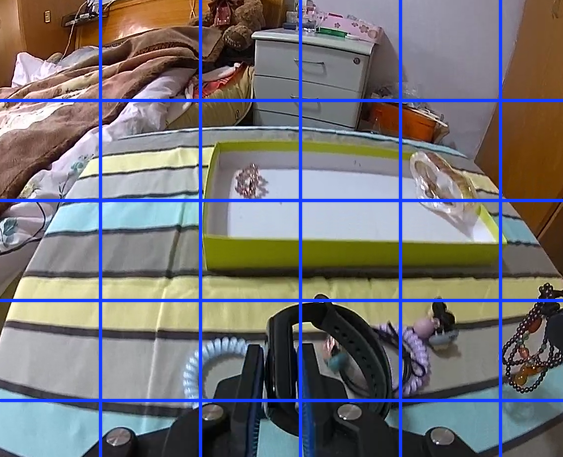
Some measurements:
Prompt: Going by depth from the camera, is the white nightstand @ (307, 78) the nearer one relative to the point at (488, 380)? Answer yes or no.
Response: no

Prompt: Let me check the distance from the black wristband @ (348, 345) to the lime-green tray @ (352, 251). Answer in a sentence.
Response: The black wristband @ (348, 345) and the lime-green tray @ (352, 251) are 101 millimetres apart.

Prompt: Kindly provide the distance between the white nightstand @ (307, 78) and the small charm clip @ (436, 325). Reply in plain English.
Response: Straight-line distance, the white nightstand @ (307, 78) to the small charm clip @ (436, 325): 969 millimetres.

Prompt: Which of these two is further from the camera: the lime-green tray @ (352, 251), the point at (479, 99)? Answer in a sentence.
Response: Between the lime-green tray @ (352, 251) and the point at (479, 99), the one lying at greater depth is the point at (479, 99).

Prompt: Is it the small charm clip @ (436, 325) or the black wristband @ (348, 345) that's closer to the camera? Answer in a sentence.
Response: Between the small charm clip @ (436, 325) and the black wristband @ (348, 345), the lens is nearest to the black wristband.

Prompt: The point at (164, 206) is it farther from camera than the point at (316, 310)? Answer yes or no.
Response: yes

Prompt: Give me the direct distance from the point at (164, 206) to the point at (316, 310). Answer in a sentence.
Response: The direct distance between the point at (164, 206) and the point at (316, 310) works out to 201 millimetres.

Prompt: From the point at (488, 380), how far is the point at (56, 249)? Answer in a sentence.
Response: distance from the point at (488, 380) to the point at (56, 249) is roughly 380 millimetres

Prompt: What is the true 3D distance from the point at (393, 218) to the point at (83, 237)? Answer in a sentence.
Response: The point at (83, 237) lies at a distance from the point at (393, 218) of about 296 millimetres.

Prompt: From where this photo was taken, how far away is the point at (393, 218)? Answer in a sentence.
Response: The range from the camera to the point at (393, 218) is 287 millimetres.

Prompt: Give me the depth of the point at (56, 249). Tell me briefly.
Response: The depth at the point at (56, 249) is 226 millimetres.

